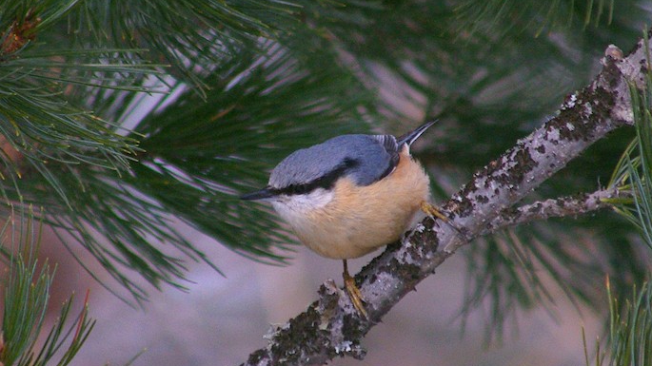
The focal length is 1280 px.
(1) Compute the depth of the bird in camera coordinates. Answer in a sentence.
Solution: The bird sits about 64.9 cm away.
(2) Compute the depth of the spot at pixel (x=545, y=69) in camera coordinates. Answer in a sentence.
Solution: The spot at pixel (x=545, y=69) sits about 74.6 cm away.
(3) Compute the depth of the spot at pixel (x=309, y=149) in camera coordinates. Answer in a sentence.
Solution: The spot at pixel (x=309, y=149) sits about 62.6 cm away.
(4) Compute the depth of the spot at pixel (x=342, y=296) in camera coordinates. Answer in a sentence.
Solution: The spot at pixel (x=342, y=296) sits about 54.4 cm away.
(5) Compute the depth of the spot at pixel (x=372, y=287) in camera coordinates. Answer in a sentence.
Solution: The spot at pixel (x=372, y=287) sits about 53.8 cm away.
(6) How far do you reckon the bird near (x=349, y=195) is from the spot at pixel (x=309, y=149)? Answer in a sentence.
Solution: I'd say 3.7 cm.
